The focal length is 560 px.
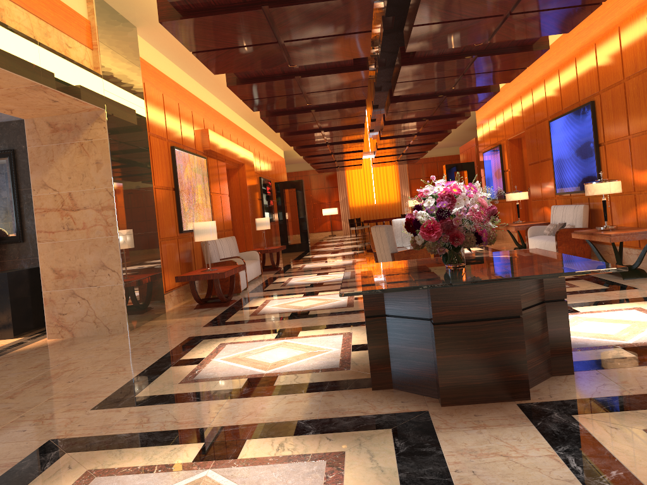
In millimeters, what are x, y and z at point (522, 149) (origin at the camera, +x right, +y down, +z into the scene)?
(5057, -1802, 14249)

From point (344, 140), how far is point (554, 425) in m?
13.8

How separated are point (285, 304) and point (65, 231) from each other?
299 centimetres

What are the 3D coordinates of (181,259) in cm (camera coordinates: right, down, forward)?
(-235, 65, 928)

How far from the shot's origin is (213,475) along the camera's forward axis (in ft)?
8.84

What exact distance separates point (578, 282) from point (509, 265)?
13.6 ft

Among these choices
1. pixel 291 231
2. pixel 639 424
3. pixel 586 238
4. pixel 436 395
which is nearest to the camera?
pixel 639 424

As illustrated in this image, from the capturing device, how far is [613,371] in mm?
3634

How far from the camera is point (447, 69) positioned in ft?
29.0

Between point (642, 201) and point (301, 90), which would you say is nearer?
point (642, 201)

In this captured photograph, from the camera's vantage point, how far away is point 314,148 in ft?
57.3

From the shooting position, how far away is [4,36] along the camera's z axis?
4924mm

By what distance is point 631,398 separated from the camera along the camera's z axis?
313 cm

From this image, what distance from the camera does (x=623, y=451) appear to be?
8.29 ft

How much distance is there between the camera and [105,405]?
3.98 m

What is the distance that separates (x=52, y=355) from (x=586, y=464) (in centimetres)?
531

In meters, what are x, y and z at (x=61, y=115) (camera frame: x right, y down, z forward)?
(-3.21, -1.28, 6.87)

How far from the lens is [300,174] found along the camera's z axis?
31.1 meters

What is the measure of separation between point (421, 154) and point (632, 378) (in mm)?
20089

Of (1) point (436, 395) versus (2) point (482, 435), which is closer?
(2) point (482, 435)

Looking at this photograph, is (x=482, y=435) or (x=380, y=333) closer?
(x=482, y=435)

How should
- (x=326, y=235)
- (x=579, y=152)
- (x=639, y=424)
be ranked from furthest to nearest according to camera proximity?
(x=326, y=235) → (x=579, y=152) → (x=639, y=424)

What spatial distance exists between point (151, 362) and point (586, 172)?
7.66 meters
